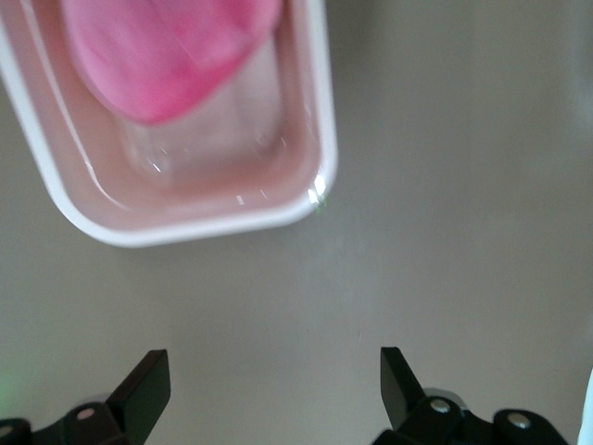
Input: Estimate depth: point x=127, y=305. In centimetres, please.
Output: About 48.1 cm
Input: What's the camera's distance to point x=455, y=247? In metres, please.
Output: About 0.502 m
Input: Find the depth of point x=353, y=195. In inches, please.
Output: About 18.2 in
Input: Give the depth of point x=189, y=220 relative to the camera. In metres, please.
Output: About 0.313 m
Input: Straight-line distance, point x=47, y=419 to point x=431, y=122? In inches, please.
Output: About 27.0 in
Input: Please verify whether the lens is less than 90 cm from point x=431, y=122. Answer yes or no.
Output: Yes
